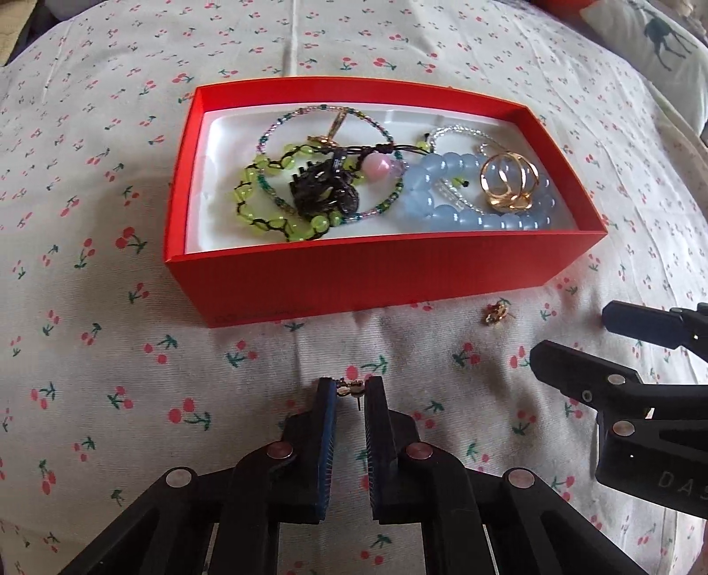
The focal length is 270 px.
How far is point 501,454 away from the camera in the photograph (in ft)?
0.411

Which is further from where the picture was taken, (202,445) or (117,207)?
(117,207)

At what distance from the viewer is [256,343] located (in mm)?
129

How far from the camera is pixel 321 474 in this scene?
0.072 m

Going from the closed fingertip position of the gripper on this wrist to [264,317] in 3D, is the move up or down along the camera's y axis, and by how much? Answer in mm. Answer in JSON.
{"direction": "up", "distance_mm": 27}

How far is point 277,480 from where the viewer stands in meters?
0.069

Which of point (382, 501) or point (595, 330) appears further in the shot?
point (595, 330)

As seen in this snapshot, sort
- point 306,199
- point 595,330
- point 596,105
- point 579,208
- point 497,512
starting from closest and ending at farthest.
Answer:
point 497,512 → point 306,199 → point 579,208 → point 595,330 → point 596,105

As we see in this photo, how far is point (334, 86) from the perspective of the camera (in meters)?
0.129

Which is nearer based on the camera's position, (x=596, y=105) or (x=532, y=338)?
(x=532, y=338)

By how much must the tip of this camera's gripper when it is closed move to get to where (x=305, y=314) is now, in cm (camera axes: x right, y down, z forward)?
(-2.1, -2.8, 0.4)

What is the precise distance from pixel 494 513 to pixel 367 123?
0.505 ft

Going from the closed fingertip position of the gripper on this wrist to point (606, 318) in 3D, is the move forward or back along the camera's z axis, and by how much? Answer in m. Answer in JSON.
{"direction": "forward", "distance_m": 0.022}

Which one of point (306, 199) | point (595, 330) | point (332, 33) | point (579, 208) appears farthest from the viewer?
point (332, 33)

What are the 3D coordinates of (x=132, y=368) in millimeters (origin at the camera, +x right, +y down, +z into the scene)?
(-96, 31, 113)

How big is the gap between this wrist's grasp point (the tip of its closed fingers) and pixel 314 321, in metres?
0.031

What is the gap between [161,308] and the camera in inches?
4.92

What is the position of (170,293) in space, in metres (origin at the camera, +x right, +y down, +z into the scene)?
(-0.082, -0.002, 0.128)

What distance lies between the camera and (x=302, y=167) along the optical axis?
112 millimetres

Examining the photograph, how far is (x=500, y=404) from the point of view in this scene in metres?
0.136

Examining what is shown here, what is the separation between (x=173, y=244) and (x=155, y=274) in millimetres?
60

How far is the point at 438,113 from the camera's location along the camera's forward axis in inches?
5.82

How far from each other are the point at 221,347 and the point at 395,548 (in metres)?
0.110

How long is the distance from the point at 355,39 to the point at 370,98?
171 millimetres

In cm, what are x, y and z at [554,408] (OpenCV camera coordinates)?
(10.2, 5.7, 13.6)

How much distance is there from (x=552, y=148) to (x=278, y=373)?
179mm

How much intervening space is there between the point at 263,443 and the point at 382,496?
0.065 meters
